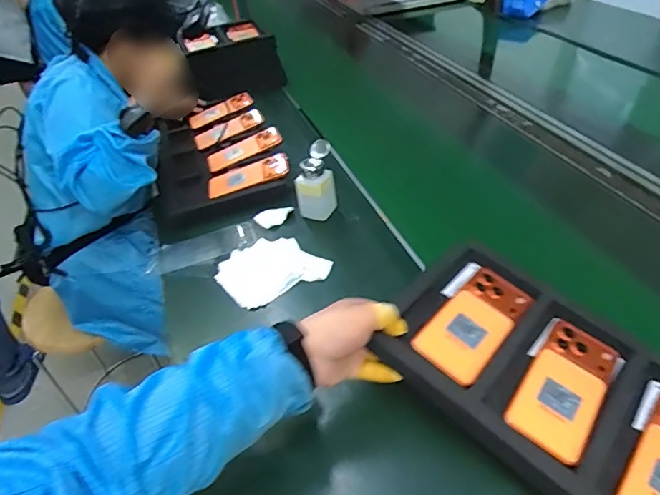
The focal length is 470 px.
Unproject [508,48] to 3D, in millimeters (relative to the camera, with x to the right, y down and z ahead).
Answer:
(706, -784, 1856)

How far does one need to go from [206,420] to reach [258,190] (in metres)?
0.549

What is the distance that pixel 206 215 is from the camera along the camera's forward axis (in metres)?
0.862

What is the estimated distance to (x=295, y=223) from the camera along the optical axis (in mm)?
849

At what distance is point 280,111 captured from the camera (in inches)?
44.23

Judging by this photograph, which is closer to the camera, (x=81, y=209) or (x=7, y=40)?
(x=81, y=209)

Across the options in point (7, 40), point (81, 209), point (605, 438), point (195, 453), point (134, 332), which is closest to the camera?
point (195, 453)

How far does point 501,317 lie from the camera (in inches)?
21.36

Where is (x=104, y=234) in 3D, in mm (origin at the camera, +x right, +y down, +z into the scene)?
(-467, -26, 974)

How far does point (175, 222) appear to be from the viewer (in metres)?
0.842

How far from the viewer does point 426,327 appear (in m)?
0.518

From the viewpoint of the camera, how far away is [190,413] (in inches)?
16.02

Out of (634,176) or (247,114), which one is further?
(247,114)

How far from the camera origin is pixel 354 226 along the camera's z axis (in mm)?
824

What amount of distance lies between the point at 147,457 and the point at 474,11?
2085 mm

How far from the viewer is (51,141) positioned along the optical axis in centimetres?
81.4

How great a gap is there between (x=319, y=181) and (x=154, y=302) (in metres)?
0.477

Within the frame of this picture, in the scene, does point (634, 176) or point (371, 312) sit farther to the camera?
point (634, 176)

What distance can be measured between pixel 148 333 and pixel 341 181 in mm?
586

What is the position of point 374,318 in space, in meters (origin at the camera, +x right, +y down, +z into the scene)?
(0.046, 0.073, 0.472)

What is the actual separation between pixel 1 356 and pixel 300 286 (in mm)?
1178

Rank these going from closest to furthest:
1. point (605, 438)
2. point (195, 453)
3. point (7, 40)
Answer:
point (195, 453) → point (605, 438) → point (7, 40)

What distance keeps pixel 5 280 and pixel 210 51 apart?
1.218 metres
